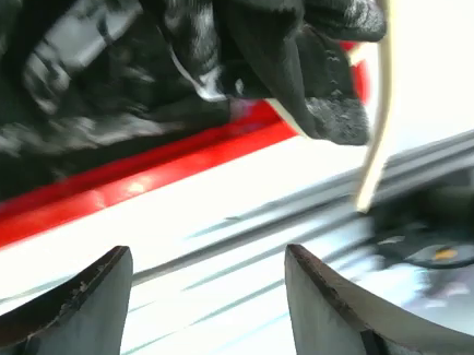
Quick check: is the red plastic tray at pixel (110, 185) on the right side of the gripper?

No

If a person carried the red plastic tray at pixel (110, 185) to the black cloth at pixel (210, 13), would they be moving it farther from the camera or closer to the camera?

Closer

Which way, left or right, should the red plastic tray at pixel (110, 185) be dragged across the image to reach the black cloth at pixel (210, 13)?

Right

